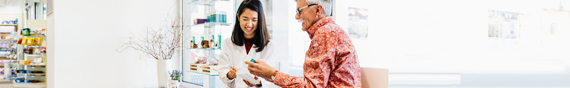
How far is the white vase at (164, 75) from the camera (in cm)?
487.1
